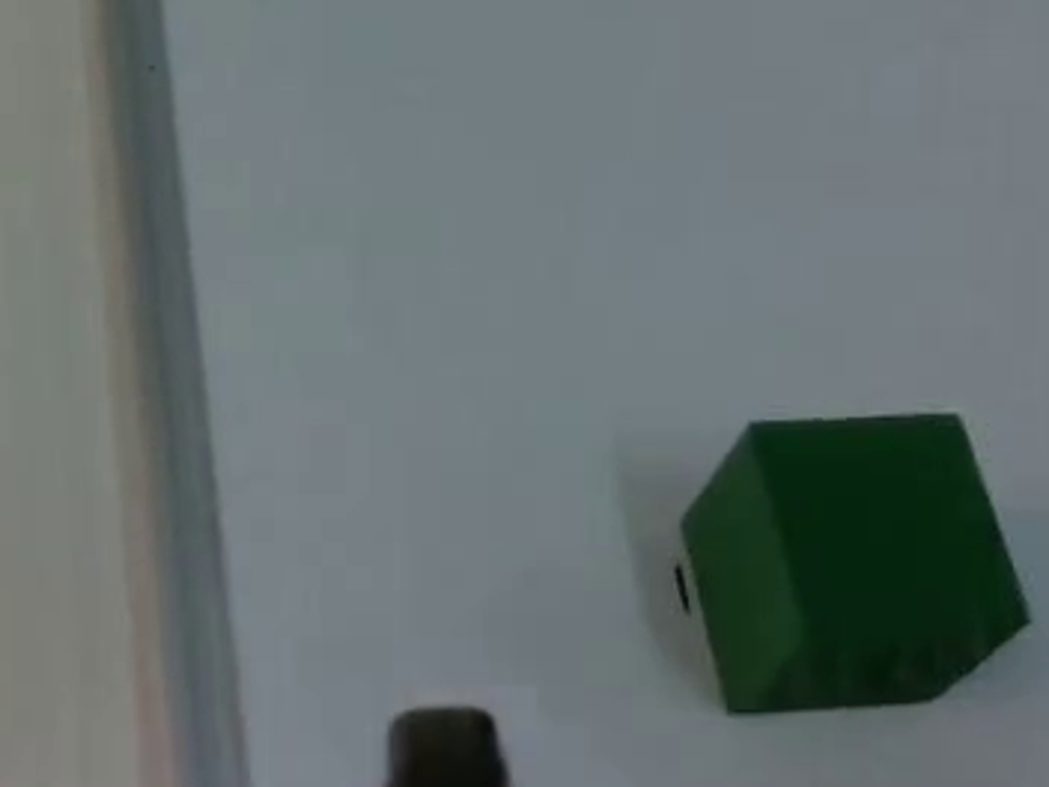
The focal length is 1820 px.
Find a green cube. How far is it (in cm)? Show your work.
Position in the image: (847, 561)
Endpoints: (681, 572), (1005, 553)
Apparent size = sqrt((1005 - 681)**2 + (572 - 553)**2) = 325 px
Real size ~ 7.3 cm
Distance from the camera = focal length * real size / apparent size = 1820 * 7.3 / 325 = 40.9 cm
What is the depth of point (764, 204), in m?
0.493
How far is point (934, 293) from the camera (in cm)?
48.4
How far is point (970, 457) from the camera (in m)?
0.394
